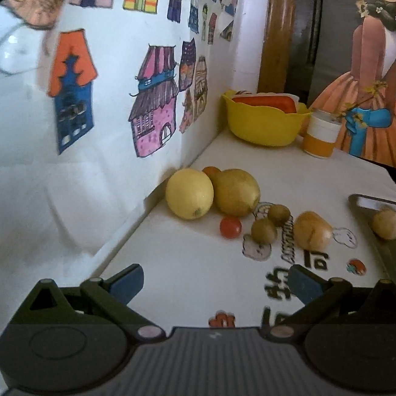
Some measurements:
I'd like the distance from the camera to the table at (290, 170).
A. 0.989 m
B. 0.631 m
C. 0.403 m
C. 0.403 m
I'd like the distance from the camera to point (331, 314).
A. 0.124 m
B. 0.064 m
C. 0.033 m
B. 0.064 m
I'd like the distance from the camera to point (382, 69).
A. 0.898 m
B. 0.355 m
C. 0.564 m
C. 0.564 m
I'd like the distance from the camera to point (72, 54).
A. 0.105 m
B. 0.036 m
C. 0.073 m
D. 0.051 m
A. 0.105 m
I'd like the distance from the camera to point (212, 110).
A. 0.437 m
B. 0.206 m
A. 0.437 m
